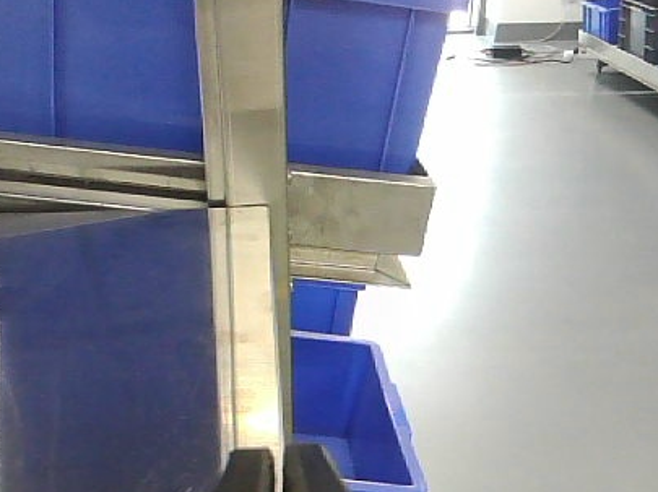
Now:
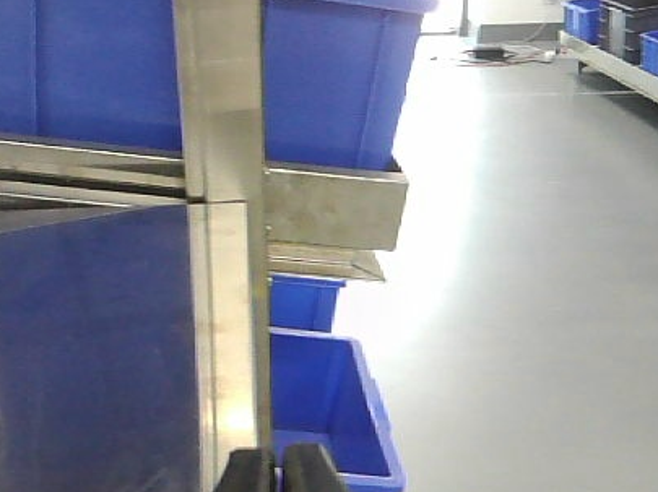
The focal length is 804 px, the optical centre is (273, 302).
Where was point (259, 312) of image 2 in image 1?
[281, 319]
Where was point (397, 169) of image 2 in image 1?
[422, 173]
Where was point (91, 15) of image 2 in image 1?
[111, 14]
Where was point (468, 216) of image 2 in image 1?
[486, 218]
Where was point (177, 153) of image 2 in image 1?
[198, 155]
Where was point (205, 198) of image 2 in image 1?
[226, 202]
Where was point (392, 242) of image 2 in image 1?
[417, 247]
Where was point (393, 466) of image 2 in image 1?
[415, 474]
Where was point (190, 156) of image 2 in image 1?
[212, 158]
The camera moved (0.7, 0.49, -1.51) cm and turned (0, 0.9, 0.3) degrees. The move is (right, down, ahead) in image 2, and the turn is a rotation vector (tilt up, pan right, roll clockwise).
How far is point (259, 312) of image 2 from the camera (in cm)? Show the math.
In image 1: (281, 319)
Lens distortion: small
Without the rotation = (281, 319) rotated by (0, -0.9, -0.3) degrees = (268, 319)
Parallax in x = 268 − 259 = 9 px, too small to triangulate
Estimated depth ≈ 52.4 cm
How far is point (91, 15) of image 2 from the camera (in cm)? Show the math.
In image 1: (111, 14)
Lens distortion: small
Without the rotation = (111, 14) rotated by (0, -0.9, -0.3) degrees = (96, 14)
Parallax in x = 96 − 91 = 5 px, too small to triangulate
Estimated depth ≈ 67.8 cm
